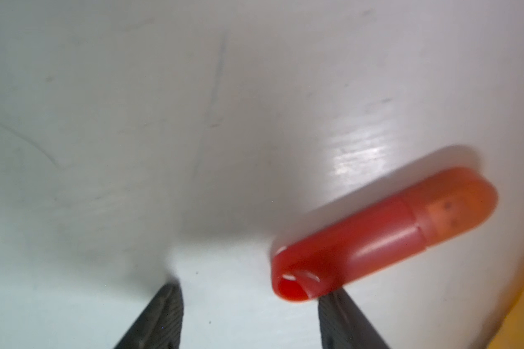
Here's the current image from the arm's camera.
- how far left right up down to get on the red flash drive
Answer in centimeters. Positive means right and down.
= +3.5, -3.3
